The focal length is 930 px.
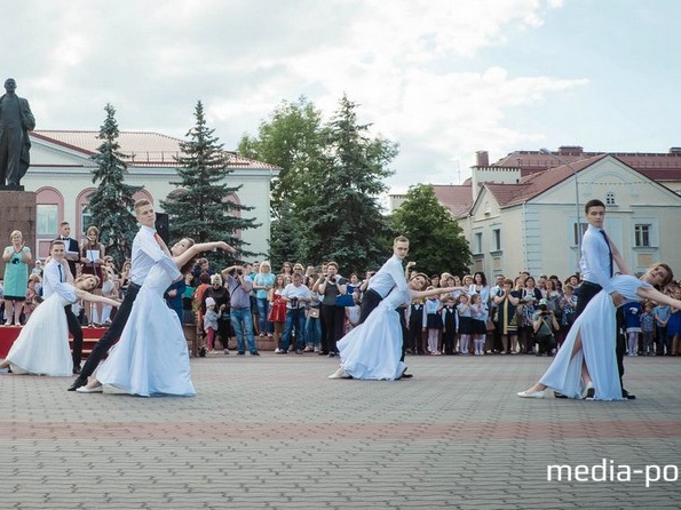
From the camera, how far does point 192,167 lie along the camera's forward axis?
171 feet

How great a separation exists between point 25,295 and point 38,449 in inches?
547

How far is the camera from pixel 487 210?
76849 mm

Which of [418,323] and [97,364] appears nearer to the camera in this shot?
[97,364]

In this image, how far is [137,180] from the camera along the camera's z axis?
2651 inches

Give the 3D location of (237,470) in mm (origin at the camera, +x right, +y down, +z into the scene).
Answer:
(-687, 1439, 6155)

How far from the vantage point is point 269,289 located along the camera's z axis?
2540 centimetres

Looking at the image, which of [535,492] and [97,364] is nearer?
[535,492]

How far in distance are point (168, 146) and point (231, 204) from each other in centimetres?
2393

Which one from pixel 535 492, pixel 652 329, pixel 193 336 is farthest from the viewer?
pixel 652 329

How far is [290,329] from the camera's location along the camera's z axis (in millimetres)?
24593

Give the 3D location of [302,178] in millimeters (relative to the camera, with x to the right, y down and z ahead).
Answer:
(-3078, -6196, 75313)

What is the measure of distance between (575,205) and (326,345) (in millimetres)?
49666

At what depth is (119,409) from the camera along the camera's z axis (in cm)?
973

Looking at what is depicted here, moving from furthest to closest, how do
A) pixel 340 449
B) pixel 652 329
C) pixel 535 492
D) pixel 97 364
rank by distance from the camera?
pixel 652 329 > pixel 97 364 > pixel 340 449 > pixel 535 492

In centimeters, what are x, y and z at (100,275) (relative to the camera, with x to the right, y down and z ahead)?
(-585, 49, 2235)

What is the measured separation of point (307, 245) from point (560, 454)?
49326 millimetres

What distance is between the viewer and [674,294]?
1024 inches

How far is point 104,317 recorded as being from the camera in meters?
22.9

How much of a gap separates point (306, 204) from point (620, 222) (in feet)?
79.7

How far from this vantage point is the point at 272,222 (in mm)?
68241

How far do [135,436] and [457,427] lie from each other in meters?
2.91

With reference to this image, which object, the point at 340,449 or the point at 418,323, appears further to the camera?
the point at 418,323
